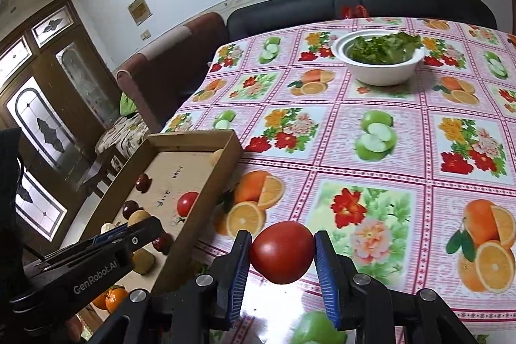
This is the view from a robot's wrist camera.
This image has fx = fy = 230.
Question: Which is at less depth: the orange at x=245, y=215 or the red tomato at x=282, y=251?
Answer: The red tomato

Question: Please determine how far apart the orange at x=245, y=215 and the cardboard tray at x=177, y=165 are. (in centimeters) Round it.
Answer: 16 centimeters

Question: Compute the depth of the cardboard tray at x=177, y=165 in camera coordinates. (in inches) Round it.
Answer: 13 inches

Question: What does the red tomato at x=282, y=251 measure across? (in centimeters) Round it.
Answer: 3 centimeters

